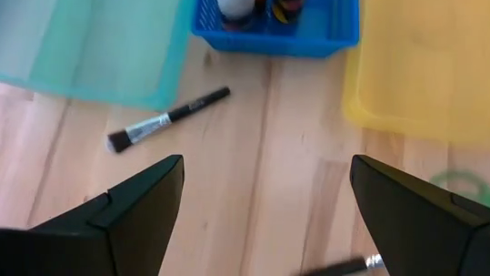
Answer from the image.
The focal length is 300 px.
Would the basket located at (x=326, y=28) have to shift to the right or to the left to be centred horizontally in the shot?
left
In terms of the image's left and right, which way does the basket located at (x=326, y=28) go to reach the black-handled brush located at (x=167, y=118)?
left
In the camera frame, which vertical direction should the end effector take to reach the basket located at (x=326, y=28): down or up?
up
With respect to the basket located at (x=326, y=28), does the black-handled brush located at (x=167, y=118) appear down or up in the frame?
down
